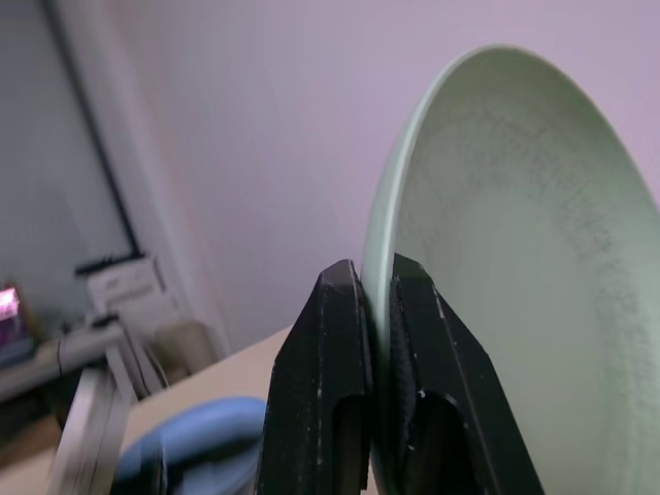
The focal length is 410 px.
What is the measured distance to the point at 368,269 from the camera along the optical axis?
0.08 metres

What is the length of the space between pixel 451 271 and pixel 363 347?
75 millimetres

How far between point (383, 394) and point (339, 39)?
851mm

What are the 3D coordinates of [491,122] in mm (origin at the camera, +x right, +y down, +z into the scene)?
(58, -44, 142)

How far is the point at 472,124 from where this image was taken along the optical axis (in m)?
0.14

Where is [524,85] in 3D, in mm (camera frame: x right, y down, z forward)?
(71, -57, 143)

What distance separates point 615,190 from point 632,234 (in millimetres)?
22

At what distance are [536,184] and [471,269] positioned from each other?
57 mm

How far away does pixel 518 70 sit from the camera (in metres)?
0.14

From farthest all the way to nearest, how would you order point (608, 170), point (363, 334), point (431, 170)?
point (608, 170), point (431, 170), point (363, 334)

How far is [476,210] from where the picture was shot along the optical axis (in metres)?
0.14

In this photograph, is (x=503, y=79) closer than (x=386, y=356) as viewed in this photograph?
No

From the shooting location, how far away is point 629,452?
15.6 cm

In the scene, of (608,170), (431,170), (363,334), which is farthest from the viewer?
(608,170)

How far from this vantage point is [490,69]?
0.417 ft

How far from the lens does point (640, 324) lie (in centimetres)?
17.7

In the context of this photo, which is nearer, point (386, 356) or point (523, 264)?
point (386, 356)

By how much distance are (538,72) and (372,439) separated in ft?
0.46

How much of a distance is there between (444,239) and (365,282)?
0.06 metres

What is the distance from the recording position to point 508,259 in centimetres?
15.4

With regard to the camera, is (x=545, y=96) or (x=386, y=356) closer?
(x=386, y=356)

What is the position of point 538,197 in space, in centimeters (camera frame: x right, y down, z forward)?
(8.9, -2.1, 16.8)

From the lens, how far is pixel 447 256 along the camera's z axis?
0.13 meters
